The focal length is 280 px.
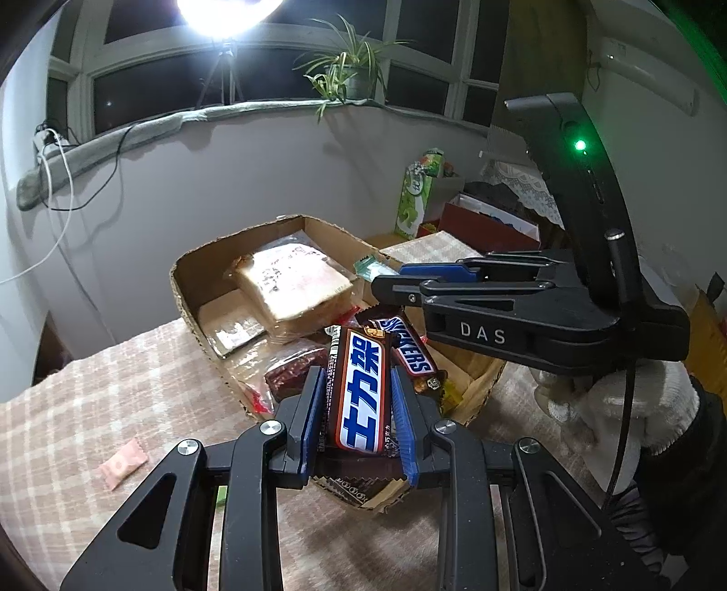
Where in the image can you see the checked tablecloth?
[91,409]

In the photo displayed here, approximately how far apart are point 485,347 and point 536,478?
0.053 m

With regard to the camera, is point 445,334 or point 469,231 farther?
point 469,231

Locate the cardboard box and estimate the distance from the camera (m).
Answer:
[199, 272], 0.238 m

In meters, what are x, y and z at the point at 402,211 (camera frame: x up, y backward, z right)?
(0.305, -0.892, 0.145)

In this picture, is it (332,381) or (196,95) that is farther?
(196,95)

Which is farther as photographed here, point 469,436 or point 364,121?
point 364,121

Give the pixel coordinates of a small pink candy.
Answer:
[123,463]

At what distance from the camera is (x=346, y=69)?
47.2 cm

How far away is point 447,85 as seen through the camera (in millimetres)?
1496

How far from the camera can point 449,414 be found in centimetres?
18.6

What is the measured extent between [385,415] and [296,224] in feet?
0.813

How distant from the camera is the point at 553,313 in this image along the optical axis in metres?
0.079

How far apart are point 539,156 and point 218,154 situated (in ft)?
1.963

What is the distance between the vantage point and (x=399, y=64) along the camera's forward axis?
121.0cm

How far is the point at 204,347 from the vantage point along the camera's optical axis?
0.492ft

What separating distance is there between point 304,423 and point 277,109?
2.074 feet

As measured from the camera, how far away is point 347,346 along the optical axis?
0.425 feet

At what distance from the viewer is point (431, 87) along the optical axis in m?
1.446

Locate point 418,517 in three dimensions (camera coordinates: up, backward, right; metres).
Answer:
(-0.136, -0.136, 0.038)
